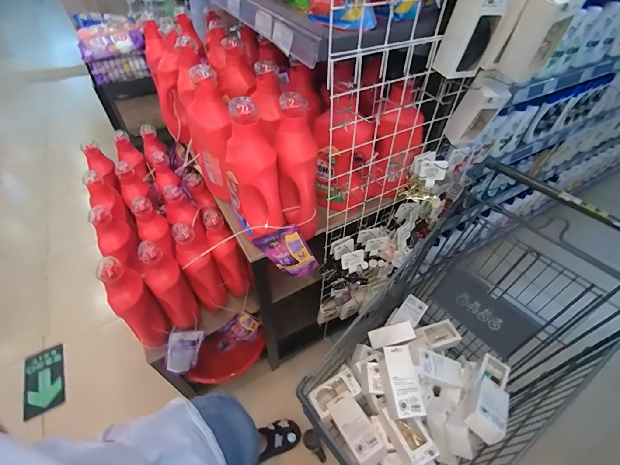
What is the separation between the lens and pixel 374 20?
18.98 inches

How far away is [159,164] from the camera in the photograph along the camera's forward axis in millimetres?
1017

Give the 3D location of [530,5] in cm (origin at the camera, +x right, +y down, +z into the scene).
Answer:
(37.4, -38.6, 49.8)

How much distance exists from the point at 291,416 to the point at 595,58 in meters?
1.827

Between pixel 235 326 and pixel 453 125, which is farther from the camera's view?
pixel 235 326

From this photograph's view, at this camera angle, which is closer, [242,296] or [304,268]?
[304,268]

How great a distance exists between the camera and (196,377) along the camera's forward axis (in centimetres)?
122.7

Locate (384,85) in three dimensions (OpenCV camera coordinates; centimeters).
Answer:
(14.2, -27.9, 55.6)

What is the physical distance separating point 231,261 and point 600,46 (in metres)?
1.470

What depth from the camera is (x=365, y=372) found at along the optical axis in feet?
2.598

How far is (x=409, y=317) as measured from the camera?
0.982 m

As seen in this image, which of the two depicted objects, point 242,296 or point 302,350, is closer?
point 242,296

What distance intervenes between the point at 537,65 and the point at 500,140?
0.638 m

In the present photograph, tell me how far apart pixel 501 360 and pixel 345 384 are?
48.7cm

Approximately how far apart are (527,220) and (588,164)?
54.3 cm

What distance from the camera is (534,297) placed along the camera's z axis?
81.2 cm

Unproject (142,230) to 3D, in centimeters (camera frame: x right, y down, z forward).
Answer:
(-49.4, -0.6, 86.7)

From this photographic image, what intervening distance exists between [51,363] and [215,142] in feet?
4.692

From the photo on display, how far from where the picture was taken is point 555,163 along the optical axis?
1.688m

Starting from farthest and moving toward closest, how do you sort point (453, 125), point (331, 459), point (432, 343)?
point (331, 459) → point (432, 343) → point (453, 125)

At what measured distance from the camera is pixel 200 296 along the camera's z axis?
868 millimetres

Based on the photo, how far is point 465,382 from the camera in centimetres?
88.9

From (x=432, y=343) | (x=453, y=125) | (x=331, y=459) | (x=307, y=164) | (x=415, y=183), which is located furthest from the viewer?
(x=331, y=459)
